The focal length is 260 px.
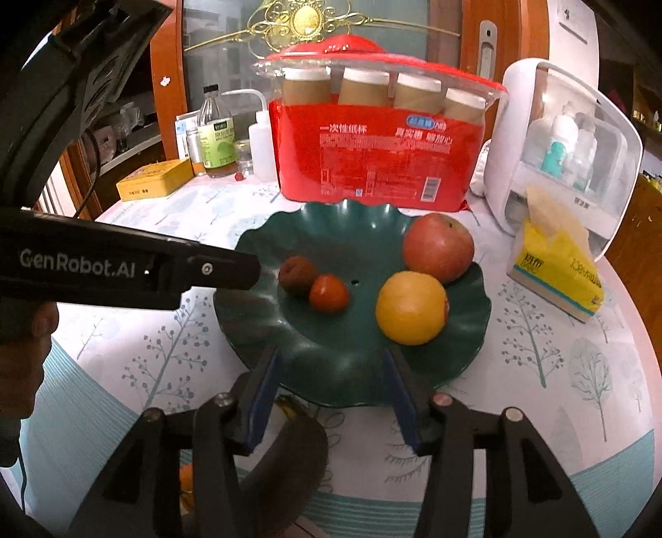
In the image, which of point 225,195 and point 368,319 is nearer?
point 368,319

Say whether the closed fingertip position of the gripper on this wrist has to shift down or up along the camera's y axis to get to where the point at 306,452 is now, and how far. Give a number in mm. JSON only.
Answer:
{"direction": "down", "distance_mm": 46}

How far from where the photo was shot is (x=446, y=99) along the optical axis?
228mm

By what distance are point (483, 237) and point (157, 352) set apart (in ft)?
1.330

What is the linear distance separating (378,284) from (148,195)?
1.628 ft

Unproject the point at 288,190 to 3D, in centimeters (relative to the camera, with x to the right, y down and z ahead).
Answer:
(-6.2, -13.6, 34.2)

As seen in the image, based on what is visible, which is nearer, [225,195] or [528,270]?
[528,270]

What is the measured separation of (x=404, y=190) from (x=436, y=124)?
10.6 cm

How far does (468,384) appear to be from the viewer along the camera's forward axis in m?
0.163

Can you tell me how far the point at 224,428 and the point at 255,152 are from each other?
17.07 inches

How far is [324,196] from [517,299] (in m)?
0.281

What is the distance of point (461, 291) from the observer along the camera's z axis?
8.31 inches

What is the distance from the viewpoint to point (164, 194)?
398 mm

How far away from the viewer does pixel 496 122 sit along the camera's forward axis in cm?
28.1

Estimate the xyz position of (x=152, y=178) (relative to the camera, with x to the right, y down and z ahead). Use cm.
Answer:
(-35.8, -21.2, 37.8)

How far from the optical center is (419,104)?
230 millimetres

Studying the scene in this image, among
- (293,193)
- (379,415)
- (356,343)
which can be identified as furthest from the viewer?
(293,193)

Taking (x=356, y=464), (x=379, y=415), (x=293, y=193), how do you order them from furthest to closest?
(x=293, y=193) > (x=379, y=415) > (x=356, y=464)

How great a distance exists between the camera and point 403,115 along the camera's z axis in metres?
0.237

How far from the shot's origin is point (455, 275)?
0.203 meters

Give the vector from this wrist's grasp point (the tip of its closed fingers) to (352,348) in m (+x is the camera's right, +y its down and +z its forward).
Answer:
(0.014, 0.010, 0.054)

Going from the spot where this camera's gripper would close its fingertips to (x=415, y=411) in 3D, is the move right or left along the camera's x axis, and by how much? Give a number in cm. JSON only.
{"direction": "right", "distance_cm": 2.6}

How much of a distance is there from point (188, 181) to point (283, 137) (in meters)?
0.307

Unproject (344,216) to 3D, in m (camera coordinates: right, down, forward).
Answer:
(0.015, -0.081, 0.292)

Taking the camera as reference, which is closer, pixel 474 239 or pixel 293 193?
pixel 474 239

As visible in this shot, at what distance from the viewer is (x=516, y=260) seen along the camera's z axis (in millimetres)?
232

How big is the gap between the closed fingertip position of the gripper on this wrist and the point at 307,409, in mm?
56
